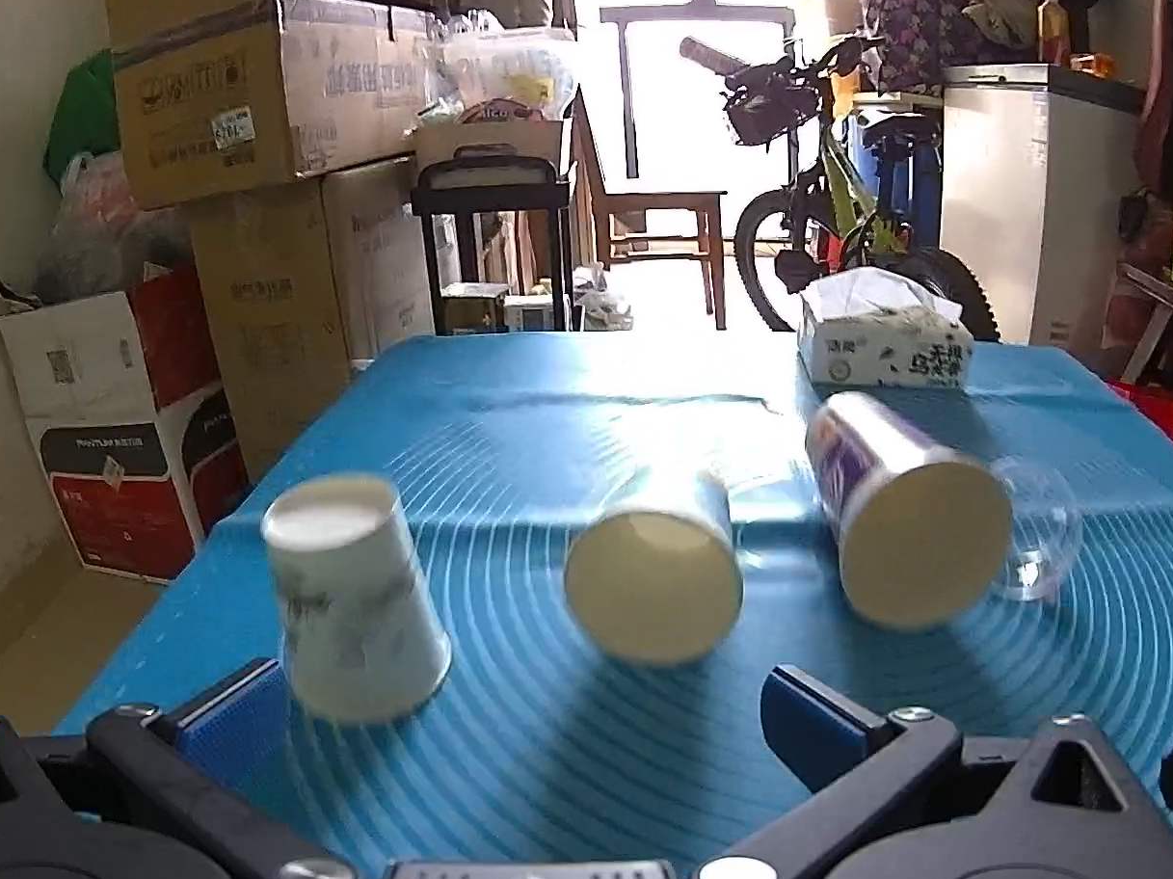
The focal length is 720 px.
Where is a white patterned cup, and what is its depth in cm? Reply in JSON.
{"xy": [351, 605], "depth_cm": 24.4}
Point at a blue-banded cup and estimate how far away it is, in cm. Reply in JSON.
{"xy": [654, 579], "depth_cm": 26.0}
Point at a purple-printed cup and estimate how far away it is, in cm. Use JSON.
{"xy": [906, 521], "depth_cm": 25.9}
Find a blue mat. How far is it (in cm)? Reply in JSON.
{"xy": [1107, 639], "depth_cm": 25.1}
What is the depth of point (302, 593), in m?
0.240
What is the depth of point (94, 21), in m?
0.983
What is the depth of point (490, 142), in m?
0.830
